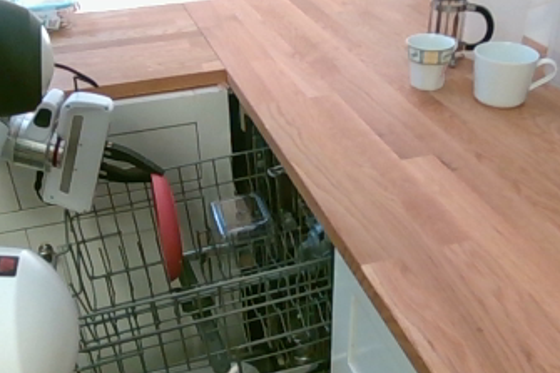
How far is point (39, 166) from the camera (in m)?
1.022
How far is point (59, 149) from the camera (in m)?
1.019
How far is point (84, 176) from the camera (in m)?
1.056
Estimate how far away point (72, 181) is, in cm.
105.9
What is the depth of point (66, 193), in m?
1.069
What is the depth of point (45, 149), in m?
1.005
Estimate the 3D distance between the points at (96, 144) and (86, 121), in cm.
4.1
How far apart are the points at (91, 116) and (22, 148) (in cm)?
11.4
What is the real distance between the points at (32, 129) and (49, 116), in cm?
3.4
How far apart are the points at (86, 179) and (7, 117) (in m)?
0.169
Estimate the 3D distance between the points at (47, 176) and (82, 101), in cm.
14.8
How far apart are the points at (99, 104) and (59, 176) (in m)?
0.148
